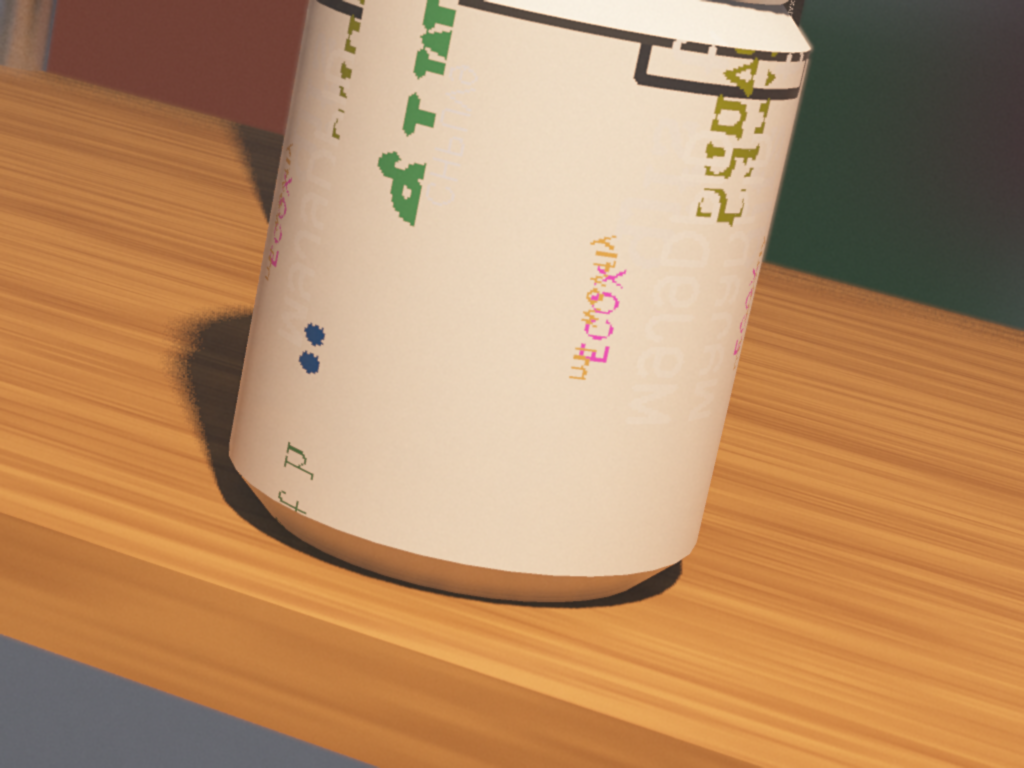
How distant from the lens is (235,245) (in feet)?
1.56

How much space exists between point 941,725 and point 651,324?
0.199 feet

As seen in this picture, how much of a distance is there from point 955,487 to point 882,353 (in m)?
0.10

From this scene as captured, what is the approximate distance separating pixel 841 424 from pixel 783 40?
0.489 ft

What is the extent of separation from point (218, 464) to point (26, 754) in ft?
8.34

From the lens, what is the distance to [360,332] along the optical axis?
0.952 feet

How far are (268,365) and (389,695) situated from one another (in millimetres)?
49

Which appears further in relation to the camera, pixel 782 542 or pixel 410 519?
pixel 782 542

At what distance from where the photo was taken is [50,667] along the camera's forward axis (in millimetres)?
3043

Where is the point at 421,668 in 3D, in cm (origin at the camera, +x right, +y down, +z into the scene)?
(-1.1, 3.3, 27.7)

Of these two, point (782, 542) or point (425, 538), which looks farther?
point (782, 542)

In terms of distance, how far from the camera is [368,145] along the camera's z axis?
287mm

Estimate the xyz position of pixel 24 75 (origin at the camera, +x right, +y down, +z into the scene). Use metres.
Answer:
(-0.130, -0.082, 0.630)

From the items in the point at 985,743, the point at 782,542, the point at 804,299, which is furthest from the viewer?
the point at 804,299

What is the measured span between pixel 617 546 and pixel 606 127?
54mm

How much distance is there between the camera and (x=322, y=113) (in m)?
0.29

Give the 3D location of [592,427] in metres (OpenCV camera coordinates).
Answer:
(0.010, 0.005, 0.291)

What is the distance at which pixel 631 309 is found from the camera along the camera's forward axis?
11.33 inches

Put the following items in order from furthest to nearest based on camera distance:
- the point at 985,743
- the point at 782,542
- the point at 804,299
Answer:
the point at 804,299 → the point at 782,542 → the point at 985,743

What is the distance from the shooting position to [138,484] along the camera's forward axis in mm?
316

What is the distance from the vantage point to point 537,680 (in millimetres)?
276

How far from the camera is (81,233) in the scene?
1.501 feet
